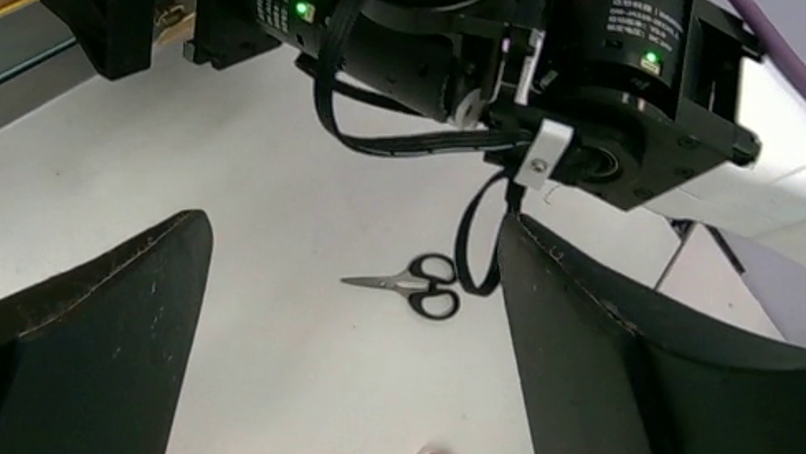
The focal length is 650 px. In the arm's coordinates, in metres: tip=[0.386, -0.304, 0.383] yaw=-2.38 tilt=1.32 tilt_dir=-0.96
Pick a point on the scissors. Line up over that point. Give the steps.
Scissors: at (426, 279)
Where the gripper would land: (98, 351)
Gap right in the image ≈ 0.263 m
Gap up in the image ≈ 0.075 m
Image right, in the arm's axes = (cos(yaw), sin(yaw)) = (cos(-2.38), sin(-2.38)) = (-0.724, -0.690)
Image up, in the arm's axes = (-sin(yaw), cos(yaw)) = (0.690, -0.724)
Move = gap right × image right + gap up × image up = 0.263 × (-0.724, -0.690) + 0.075 × (0.690, -0.724) = (-0.139, -0.236) m
Goal = tip + move = (0.386, -0.304) + (-0.139, -0.236) = (0.247, -0.540) m
Distance to move = √((-0.139)² + (-0.236)²) = 0.274 m
Lined up before the move (within 0.02 m)? 0.274 ≥ 0.02, so no
